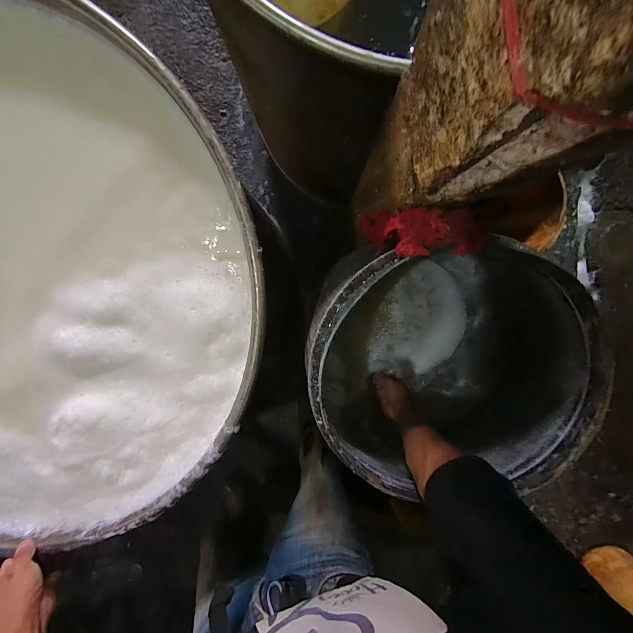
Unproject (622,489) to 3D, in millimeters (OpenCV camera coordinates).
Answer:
(1381, 782, 1311)

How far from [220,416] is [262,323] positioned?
0.553ft

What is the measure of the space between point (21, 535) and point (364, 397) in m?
0.651

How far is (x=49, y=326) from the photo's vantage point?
1.387 feet

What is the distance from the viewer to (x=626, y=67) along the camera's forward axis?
4.04 inches

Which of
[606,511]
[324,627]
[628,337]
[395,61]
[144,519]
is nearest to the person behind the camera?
[324,627]

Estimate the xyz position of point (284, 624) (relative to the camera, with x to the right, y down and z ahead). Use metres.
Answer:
(-0.033, 0.313, 0.295)

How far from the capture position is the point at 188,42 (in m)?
1.089

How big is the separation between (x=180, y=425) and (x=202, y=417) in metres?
0.035

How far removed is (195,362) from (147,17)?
4.509ft

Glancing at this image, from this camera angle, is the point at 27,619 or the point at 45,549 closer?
the point at 27,619

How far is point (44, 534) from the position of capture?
0.448 m

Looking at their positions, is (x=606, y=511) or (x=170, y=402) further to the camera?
(x=606, y=511)

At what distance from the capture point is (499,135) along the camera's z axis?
0.620 feet

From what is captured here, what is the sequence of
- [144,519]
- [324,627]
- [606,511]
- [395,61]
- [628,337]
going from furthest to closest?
1. [606,511]
2. [628,337]
3. [144,519]
4. [395,61]
5. [324,627]

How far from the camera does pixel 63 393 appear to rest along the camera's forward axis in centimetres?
43.4

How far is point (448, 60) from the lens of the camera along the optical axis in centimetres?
21.5

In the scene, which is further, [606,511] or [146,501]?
[606,511]

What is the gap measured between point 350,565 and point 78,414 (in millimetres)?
507

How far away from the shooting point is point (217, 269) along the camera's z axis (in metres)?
0.419

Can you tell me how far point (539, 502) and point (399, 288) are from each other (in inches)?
54.24

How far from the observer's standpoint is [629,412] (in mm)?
1378

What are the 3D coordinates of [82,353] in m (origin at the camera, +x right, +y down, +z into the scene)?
(-0.343, 0.055, 0.424)
